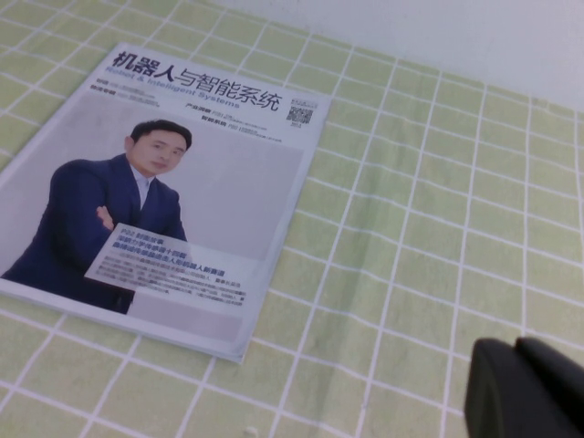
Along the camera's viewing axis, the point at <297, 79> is 54 cm out.
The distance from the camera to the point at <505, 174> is 50 cm.
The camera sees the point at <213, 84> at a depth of 52 cm.
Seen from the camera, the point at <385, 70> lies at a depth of 58 cm.
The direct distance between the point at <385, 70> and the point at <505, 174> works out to 17 cm.
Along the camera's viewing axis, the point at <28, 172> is 41 cm out.
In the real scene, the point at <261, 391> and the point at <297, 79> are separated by 32 cm, point to point.
